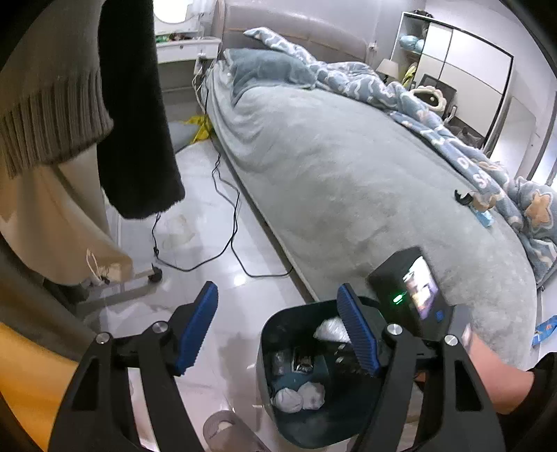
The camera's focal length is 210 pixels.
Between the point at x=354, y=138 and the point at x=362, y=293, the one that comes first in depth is the point at x=362, y=293.
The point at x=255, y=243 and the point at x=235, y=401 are 19.8 inches apart.
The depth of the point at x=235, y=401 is 15.3 inches.
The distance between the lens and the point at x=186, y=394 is 14.7 inches.
